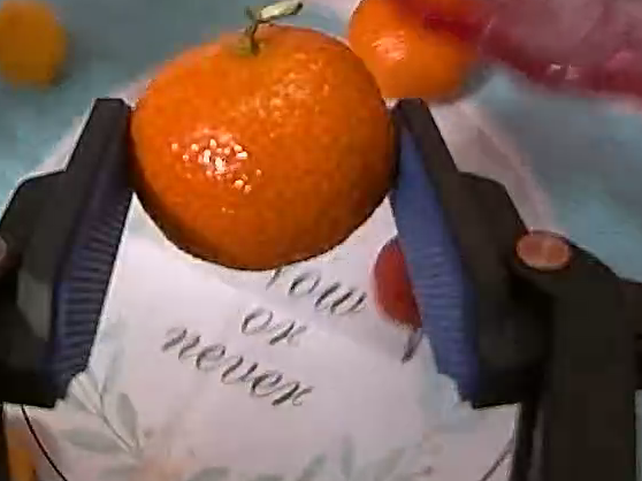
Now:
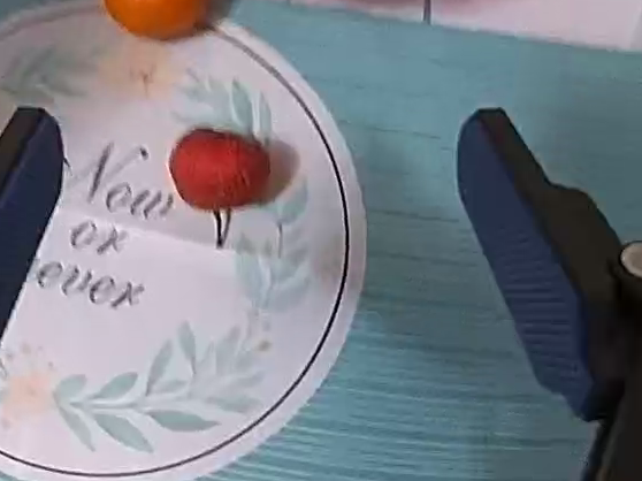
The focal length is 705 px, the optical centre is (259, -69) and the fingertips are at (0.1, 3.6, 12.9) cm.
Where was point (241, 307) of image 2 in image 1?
[412, 429]
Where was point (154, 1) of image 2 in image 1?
[392, 64]
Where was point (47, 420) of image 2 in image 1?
out of view
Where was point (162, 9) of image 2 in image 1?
[393, 83]
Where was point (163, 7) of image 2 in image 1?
[395, 81]
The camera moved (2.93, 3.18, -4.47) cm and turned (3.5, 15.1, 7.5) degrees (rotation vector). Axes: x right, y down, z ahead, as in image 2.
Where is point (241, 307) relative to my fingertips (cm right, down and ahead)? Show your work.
Same point in image 1: (412, 429)
Lens distortion: too large to triangulate
Estimated depth ≈ 22.5 cm
Right of the camera ≈ -0.6 cm
Down from the camera ≈ 13.4 cm
From the fingertips = (right, down, depth) - fingertips = (-0.6, 13.4, 22.5) - (0.1, 3.6, 12.9) = (-0.7, 9.8, 9.6) cm
Would the fingertips close on that exact spot? no
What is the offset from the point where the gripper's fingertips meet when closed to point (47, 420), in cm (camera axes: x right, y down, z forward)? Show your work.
Same point in image 1: out of view, so can't triangulate
Estimated depth ≈ 19.7 cm
Right of the camera ≈ -7.5 cm
Down from the camera ≈ 17.3 cm
From the fingertips = (right, down, depth) - fingertips = (-7.5, 17.3, 19.7) - (0.1, 3.6, 12.9) = (-7.6, 13.7, 6.8) cm
Would the fingertips close on that exact spot? no
